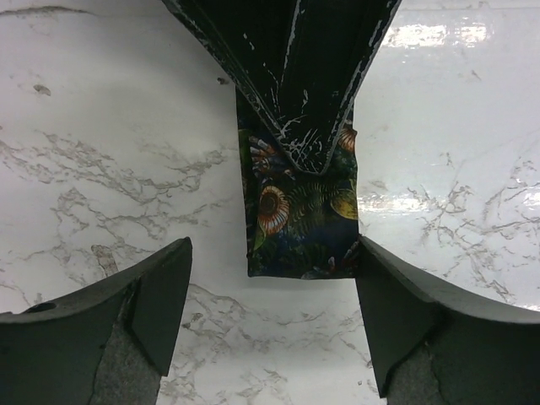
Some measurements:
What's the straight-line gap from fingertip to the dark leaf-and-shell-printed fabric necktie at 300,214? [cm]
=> Distance is 2.6 cm.
